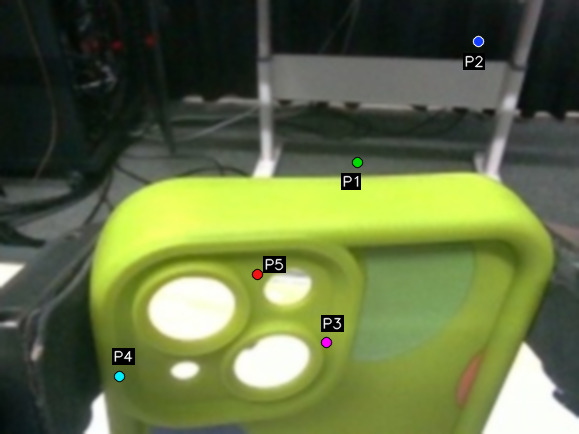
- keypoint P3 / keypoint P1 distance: 1.794m
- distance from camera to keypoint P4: 0.077m
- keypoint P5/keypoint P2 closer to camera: keypoint P5
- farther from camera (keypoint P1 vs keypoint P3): keypoint P1
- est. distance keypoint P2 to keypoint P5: 1.993m
